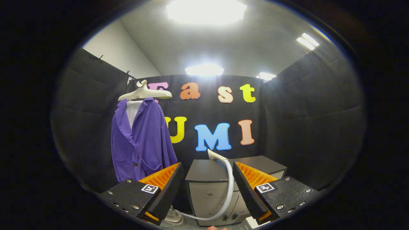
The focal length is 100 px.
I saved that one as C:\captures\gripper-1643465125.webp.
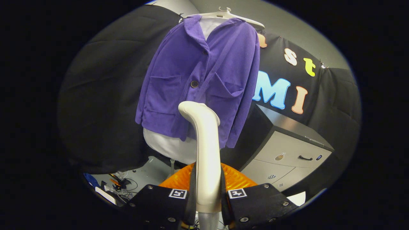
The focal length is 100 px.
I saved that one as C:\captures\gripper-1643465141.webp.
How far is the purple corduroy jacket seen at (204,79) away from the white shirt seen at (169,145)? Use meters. 0.291
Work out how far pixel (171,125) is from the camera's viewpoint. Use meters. 0.329
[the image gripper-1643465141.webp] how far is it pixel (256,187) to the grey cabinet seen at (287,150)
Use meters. 0.317
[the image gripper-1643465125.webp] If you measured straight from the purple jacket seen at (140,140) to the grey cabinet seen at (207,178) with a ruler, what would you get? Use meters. 0.365
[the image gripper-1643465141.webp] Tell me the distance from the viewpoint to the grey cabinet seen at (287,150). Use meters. 0.267
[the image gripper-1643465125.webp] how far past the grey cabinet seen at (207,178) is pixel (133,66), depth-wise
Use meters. 1.304
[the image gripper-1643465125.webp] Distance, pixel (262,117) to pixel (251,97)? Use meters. 0.302
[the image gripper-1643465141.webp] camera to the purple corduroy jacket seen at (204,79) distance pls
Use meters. 0.268
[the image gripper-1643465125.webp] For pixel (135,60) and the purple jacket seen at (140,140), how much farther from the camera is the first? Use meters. 1.290
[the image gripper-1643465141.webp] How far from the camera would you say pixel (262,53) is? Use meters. 0.663
